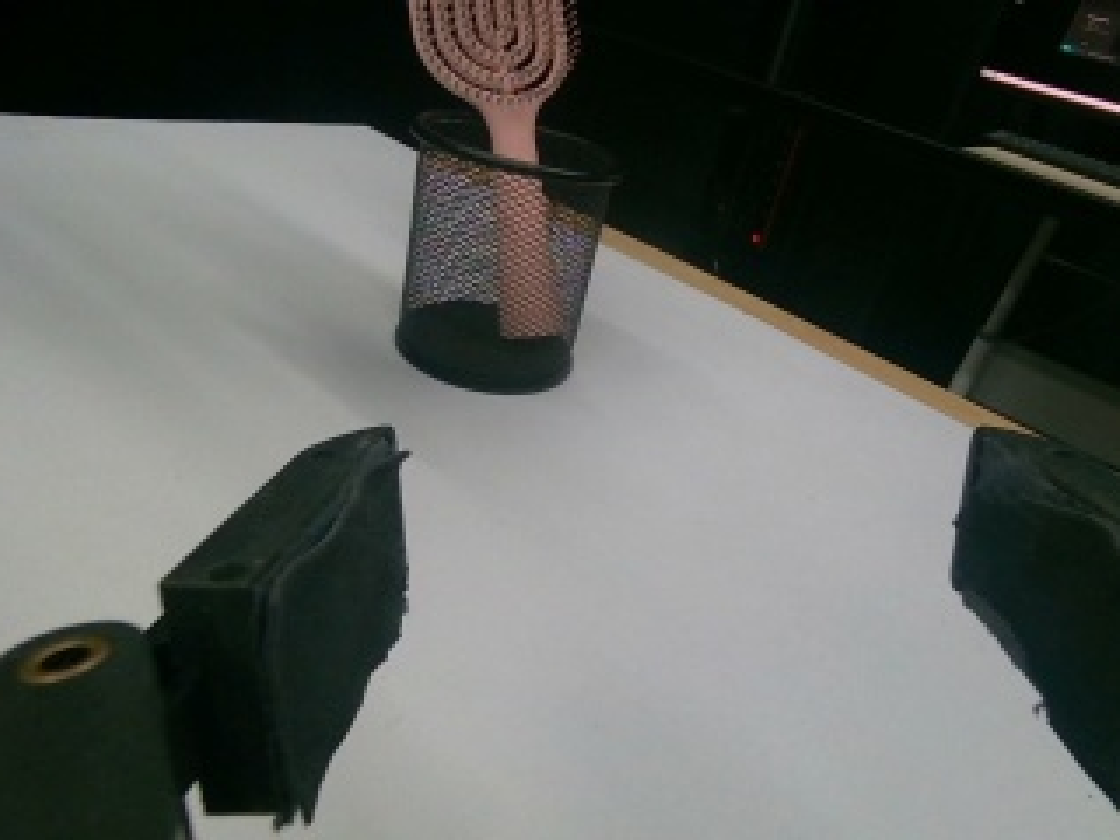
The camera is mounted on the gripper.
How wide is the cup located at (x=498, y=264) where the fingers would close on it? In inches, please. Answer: 3.0 inches
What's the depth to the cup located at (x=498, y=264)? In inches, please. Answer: 11.9 inches
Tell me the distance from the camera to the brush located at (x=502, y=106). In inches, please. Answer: 13.2 inches
